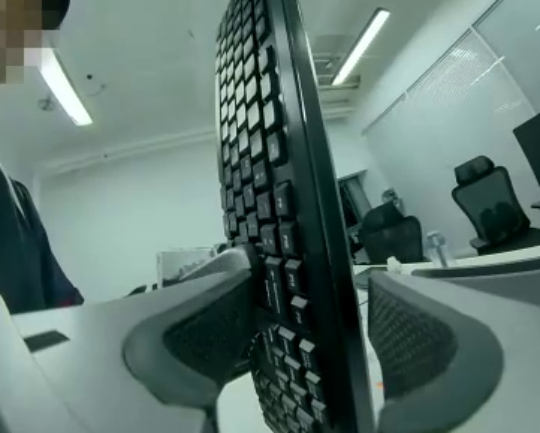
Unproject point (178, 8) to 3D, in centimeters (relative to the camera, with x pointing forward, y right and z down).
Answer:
(157.8, -100.2, -195.8)

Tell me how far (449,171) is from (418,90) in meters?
1.21

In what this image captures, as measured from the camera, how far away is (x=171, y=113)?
293.5 centimetres

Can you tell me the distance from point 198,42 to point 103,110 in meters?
1.58

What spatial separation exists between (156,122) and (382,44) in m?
3.63

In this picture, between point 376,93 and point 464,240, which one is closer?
point 464,240

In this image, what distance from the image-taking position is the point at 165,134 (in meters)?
3.31

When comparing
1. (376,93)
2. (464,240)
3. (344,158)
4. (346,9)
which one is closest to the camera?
(346,9)

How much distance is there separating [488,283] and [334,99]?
158.23 inches

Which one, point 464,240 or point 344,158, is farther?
point 344,158

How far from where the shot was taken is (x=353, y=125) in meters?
3.80

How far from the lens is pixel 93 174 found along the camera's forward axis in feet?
10.12

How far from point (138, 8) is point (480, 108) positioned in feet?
12.53

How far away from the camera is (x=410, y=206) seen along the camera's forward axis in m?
3.23

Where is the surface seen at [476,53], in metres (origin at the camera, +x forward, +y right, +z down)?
(1.396, 2.247, -1.667)

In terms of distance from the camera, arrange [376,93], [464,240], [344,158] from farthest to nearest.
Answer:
[344,158] → [376,93] → [464,240]

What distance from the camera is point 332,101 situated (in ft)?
11.77

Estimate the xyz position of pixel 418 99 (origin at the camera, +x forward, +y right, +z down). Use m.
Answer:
(2.380, 2.028, -1.530)

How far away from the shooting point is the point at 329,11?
193.9 centimetres

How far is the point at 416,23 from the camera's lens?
1821 mm

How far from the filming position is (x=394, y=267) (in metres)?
1.01

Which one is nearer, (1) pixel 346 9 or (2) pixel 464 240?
(1) pixel 346 9

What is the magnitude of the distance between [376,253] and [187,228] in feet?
8.06
